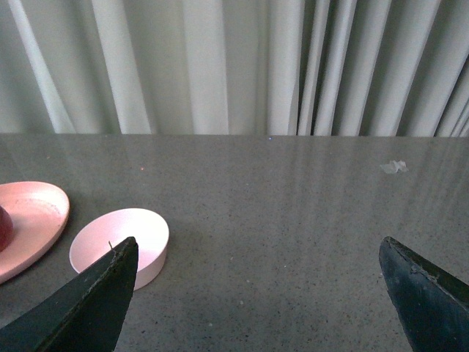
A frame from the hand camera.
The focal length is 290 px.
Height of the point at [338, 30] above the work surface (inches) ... 9.4
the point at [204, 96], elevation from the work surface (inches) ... 4.0
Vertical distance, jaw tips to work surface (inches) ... 8.9
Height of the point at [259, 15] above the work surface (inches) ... 10.4
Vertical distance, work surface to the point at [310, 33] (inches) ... 9.1
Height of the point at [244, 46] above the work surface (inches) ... 8.1
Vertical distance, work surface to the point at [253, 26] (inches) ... 9.6
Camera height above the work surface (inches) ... 11.8
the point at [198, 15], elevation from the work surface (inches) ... 10.4
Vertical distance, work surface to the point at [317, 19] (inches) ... 10.2
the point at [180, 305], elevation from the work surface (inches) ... 0.0
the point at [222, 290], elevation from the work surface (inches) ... 0.0
